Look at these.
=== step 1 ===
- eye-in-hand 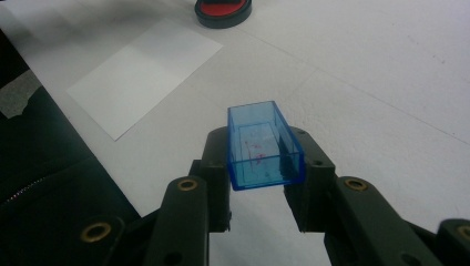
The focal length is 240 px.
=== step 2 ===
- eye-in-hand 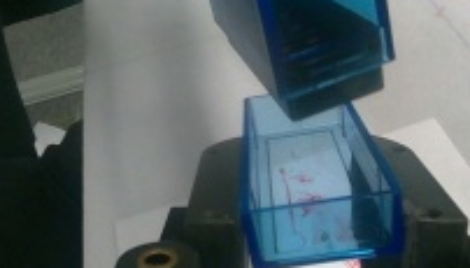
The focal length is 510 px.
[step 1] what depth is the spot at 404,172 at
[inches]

6.7 inches

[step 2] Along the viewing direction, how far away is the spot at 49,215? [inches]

11.1 inches

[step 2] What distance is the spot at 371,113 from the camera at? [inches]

9.2 inches

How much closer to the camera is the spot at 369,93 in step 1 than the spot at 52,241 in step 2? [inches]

2.1 inches

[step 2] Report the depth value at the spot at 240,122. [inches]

9.6 inches

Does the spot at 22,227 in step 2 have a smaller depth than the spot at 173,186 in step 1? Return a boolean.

false

